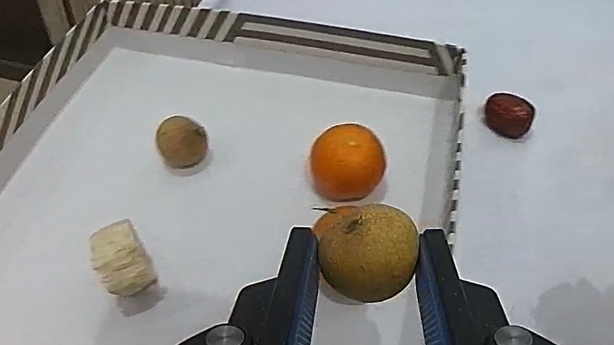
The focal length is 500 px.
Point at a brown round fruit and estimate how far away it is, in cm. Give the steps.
Position in the image: (508, 112)
Edge pixels: (484, 105), (531, 124)
Size in the image = sqrt((531 - 484)^2 + (124 - 105)^2) = 51 px
True size ≈ 2.7 cm
Depth = focal length * true size / size in the image = 500 * 2.7 / 51 = 26.5 cm
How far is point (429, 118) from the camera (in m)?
0.267
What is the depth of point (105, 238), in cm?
17.2
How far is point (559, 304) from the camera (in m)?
0.194
